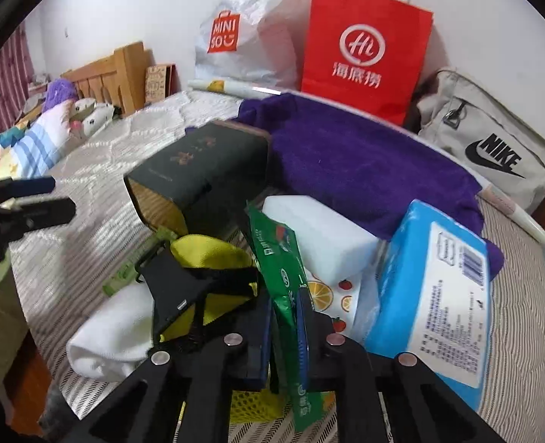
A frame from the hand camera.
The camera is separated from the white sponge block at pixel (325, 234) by 6.2 in.
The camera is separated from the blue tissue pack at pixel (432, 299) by 4.3 in.
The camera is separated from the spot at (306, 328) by 3.3 in.
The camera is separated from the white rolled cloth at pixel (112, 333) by 3.6 in.
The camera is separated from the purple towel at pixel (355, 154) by 12.4 in.
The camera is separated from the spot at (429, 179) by 11.4 in.
